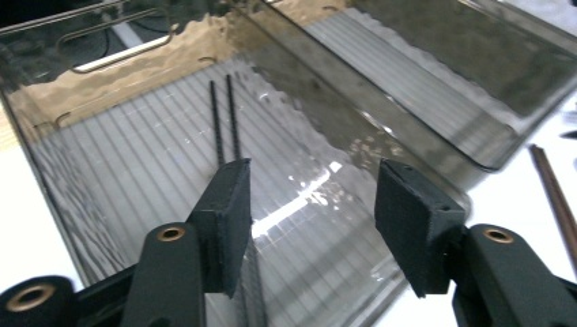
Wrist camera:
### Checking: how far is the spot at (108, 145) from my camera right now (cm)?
23.2 centimetres

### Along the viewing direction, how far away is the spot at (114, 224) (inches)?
7.9 inches

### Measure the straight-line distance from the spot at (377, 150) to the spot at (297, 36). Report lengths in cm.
10.1 centimetres

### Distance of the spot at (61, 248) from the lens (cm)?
18.9 centimetres

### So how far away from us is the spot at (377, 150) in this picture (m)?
0.180 metres

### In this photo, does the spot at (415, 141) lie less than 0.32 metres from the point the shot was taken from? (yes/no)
yes

